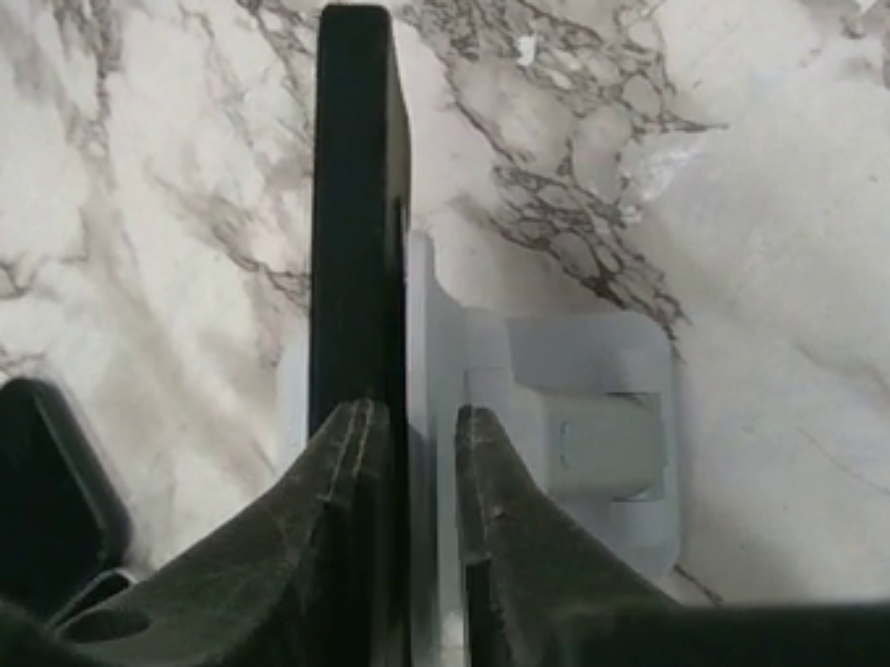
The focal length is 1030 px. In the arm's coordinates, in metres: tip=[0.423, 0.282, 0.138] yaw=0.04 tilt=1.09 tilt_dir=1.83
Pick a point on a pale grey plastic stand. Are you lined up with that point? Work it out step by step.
Pale grey plastic stand: pixel (605, 443)
Where the gripper would land if lowered vertically: (420, 429)
Gap right in the image ≈ 0.008 m
Gap up in the image ≈ -0.001 m
Image right, in the arm's axes = (cos(yaw), sin(yaw)) = (cos(0.04), sin(0.04)) = (0.999, 0.040)
Image up, in the arm's axes = (-sin(yaw), cos(yaw)) = (-0.040, 0.999)
Move = gap right × image right + gap up × image up = 0.008 × (0.999, 0.040) + (-0.001) × (-0.040, 0.999) = (0.008, -0.001) m
Target = tip + move = (0.423, 0.282) + (0.008, -0.001) = (0.431, 0.281) m
Length of the move = √(0.008² + (-0.001)²) = 0.008 m
Lined up (within 0.02 m)? 0.008 < 0.02, so yes
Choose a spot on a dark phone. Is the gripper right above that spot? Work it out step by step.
Dark phone: pixel (14, 516)
Where the gripper would land if lowered vertically: (420, 429)
Gap right in the image ≈ -0.193 m
Gap up in the image ≈ -0.019 m
Image right, in the arm's axes = (cos(yaw), sin(yaw)) = (cos(0.04), sin(0.04)) = (0.999, 0.040)
Image up, in the arm's axes = (-sin(yaw), cos(yaw)) = (-0.040, 0.999)
Move = gap right × image right + gap up × image up = -0.193 × (0.999, 0.040) + (-0.019) × (-0.040, 0.999) = (-0.192, -0.027) m
Target = tip + move = (0.423, 0.282) + (-0.192, -0.027) = (0.231, 0.255) m
Length of the move = √((-0.192)² + (-0.027)²) = 0.194 m
Lined up (within 0.02 m)? 0.194 ≥ 0.02, so no
